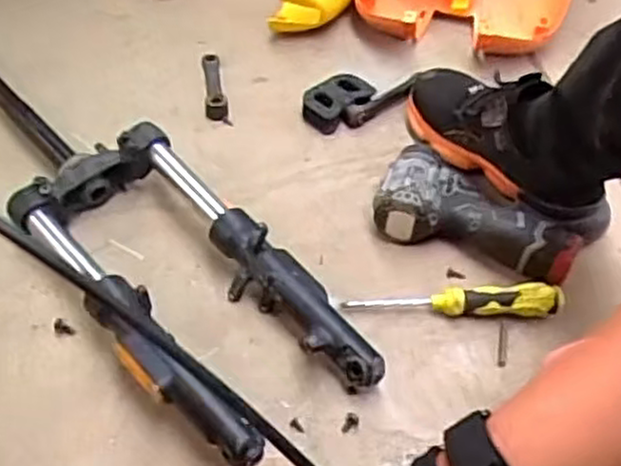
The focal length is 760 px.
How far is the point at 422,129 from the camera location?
891mm

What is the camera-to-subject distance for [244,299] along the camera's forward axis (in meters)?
0.727

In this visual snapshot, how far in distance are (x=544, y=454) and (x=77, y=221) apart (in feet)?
1.862

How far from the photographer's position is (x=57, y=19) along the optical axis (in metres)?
1.048

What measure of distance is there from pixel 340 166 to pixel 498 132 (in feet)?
0.591

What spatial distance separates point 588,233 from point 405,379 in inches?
10.35

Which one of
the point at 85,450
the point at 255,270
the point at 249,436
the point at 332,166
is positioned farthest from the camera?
the point at 332,166

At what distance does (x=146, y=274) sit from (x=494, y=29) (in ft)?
1.858

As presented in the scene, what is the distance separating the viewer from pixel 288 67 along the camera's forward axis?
99.5cm

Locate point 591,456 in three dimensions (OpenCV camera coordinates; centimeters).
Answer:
(12.1, 9.7, 32.9)

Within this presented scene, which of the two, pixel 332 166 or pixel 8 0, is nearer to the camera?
pixel 332 166

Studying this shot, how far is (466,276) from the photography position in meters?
0.754

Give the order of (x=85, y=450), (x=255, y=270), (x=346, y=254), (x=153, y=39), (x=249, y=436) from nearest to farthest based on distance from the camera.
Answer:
(x=249, y=436)
(x=85, y=450)
(x=255, y=270)
(x=346, y=254)
(x=153, y=39)

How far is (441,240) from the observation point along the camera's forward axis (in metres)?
0.773

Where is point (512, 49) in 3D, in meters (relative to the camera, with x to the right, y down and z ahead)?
(0.262, -0.238, 1.000)

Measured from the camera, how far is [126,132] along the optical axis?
2.557 ft

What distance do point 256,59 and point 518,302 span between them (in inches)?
19.19

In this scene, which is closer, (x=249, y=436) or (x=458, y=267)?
(x=249, y=436)

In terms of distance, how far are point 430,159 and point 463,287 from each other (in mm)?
140

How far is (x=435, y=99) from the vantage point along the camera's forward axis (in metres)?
0.899

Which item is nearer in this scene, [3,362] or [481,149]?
[3,362]

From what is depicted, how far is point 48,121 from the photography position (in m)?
0.873

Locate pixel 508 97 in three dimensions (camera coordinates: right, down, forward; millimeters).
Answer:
(194, -133, 756)
